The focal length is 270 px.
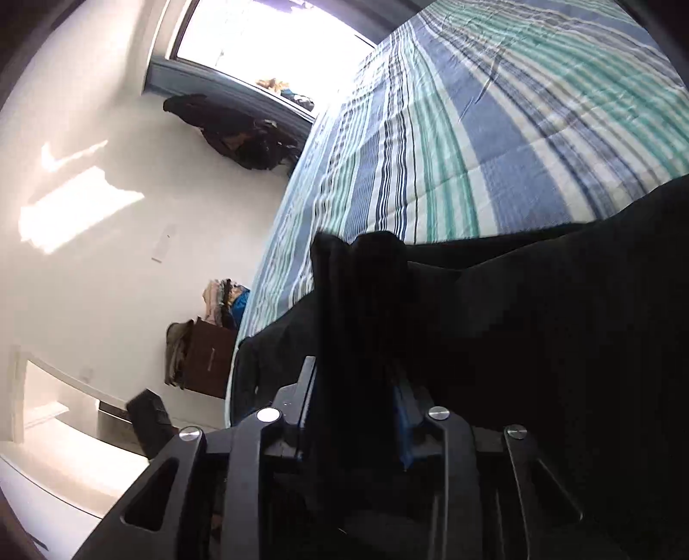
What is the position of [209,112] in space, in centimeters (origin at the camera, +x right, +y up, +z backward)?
(-122.9, 162.3, -168.2)

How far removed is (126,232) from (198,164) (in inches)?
35.42

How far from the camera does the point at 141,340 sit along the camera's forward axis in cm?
139.2

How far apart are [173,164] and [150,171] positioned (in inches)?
9.13

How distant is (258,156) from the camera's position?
6.926ft

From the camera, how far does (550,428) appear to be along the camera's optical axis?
7.5 centimetres

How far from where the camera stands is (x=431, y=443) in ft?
0.211

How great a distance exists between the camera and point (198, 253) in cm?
179.8

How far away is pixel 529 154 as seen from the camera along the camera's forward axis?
155mm

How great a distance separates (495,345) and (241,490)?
0.109 meters

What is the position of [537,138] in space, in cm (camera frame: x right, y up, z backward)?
(16.0, 13.4, -15.1)

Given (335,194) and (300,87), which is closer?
(335,194)

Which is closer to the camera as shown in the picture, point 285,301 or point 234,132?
point 285,301

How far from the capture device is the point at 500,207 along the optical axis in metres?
0.167

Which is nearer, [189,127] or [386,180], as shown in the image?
[386,180]

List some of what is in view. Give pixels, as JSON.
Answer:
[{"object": "pants", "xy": [366, 293]}, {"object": "bright window", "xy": [275, 43]}]

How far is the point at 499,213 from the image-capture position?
16.6cm

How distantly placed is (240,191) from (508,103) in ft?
7.816
